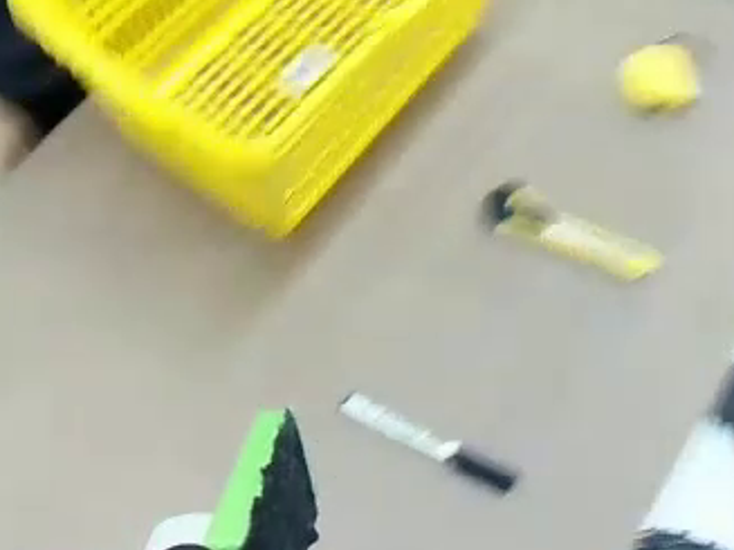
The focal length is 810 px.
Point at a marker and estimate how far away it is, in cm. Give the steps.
Position in the image: (429, 443)
Endpoints: (342, 400), (515, 486)
Span in pixels = √((515 − 342)² + (486 − 400)²) = 193 px
Real span ≈ 14.0 cm
Depth = focal length × real span ÷ span in pixels = 810 × 14.0 ÷ 193 = 58.8 cm
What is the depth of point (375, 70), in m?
0.563
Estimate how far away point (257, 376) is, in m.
0.576
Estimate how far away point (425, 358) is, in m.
0.596
